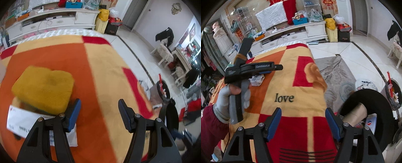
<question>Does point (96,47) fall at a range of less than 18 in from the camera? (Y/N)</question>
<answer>Y.</answer>
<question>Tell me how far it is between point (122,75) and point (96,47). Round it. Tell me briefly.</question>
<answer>About 4 in apart.</answer>
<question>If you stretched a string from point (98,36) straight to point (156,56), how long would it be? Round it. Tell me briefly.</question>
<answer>Approximately 93 in.</answer>
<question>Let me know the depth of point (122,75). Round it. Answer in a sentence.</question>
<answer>It's about 7 in away.</answer>
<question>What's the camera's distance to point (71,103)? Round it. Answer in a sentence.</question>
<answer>Point (71,103) sits about 5 in away.</answer>
